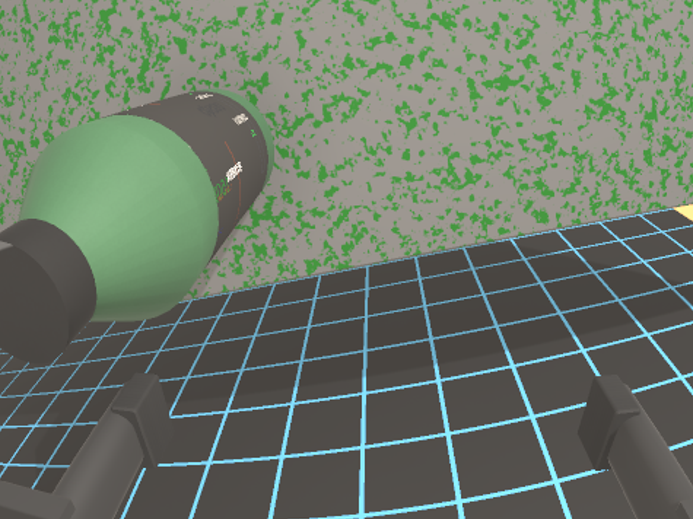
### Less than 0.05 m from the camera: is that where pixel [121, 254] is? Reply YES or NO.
NO

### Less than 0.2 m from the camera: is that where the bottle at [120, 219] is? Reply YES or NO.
YES

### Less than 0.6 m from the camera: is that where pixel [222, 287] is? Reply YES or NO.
YES

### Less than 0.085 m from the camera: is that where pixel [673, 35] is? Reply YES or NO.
NO

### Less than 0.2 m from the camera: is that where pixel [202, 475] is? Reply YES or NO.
NO

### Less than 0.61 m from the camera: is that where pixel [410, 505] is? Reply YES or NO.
YES

